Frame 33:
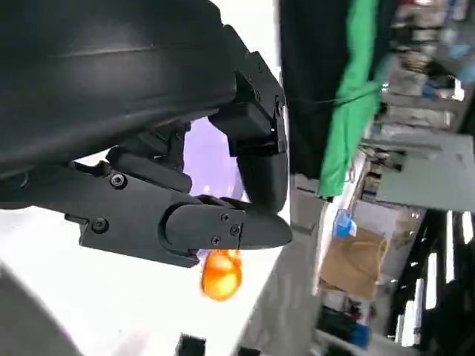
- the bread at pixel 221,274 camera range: 17.8 in
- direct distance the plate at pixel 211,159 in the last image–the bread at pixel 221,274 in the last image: 7.1 in
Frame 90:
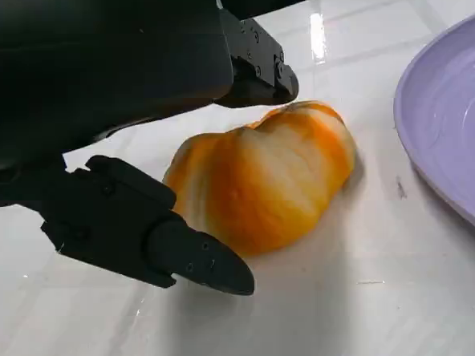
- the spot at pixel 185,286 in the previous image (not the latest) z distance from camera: 16.8 in
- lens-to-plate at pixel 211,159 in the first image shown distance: 16.2 in
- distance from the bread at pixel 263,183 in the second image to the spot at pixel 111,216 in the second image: 2.6 in
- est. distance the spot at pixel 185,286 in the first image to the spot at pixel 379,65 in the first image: 38.6 in
